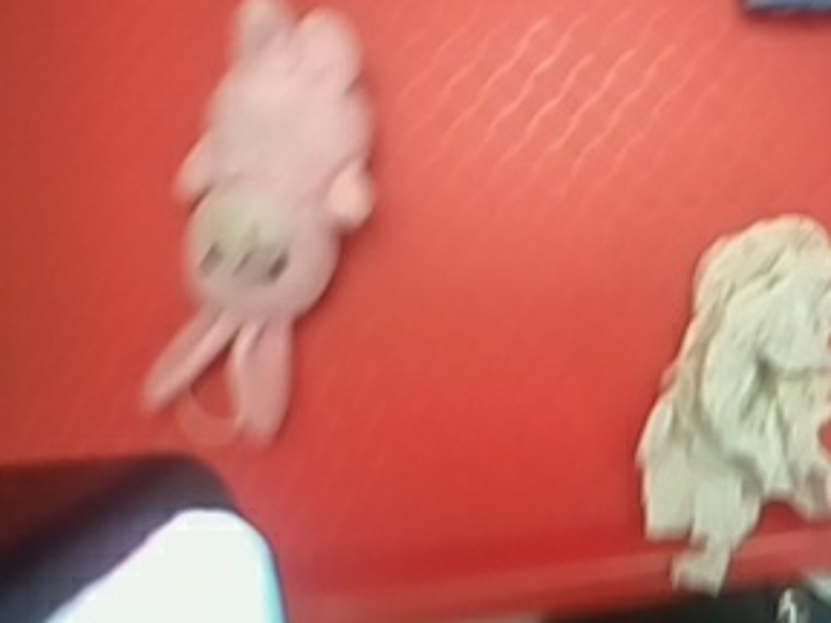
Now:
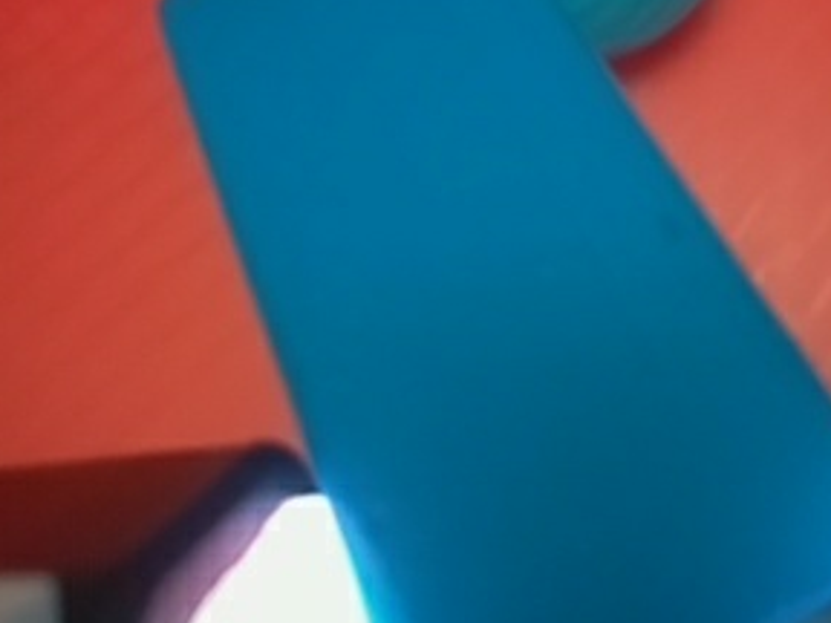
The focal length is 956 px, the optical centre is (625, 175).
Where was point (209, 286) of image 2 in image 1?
out of view
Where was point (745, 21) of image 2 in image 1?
out of view
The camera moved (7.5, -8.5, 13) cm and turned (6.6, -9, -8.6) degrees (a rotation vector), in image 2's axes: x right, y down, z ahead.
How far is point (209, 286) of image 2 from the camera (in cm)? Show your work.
Match in image 1: out of view, so can't triangulate
Depth by eye ≈ 15.8 cm
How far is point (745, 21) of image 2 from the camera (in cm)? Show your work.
Match in image 1: out of view, so can't triangulate
Depth by eye ≈ 16.3 cm
